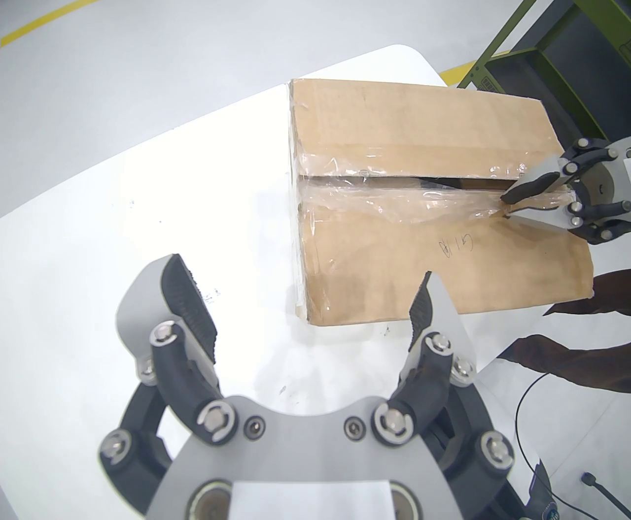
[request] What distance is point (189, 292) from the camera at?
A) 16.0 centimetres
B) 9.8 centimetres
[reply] B
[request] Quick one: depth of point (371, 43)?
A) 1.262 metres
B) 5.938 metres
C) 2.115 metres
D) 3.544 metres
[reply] A
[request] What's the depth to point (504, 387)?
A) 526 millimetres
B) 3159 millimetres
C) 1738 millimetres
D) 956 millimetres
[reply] D
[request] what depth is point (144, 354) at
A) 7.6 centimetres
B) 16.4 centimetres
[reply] A
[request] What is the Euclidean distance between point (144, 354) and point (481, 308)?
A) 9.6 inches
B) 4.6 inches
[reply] A
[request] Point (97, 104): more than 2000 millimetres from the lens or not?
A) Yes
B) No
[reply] B
